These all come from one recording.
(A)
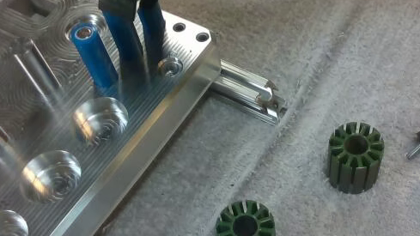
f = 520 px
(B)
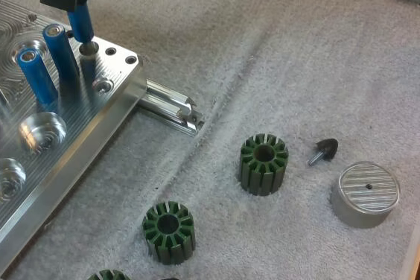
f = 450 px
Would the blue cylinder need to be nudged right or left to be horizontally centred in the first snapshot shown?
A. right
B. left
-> A.
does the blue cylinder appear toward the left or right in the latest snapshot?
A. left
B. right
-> A.
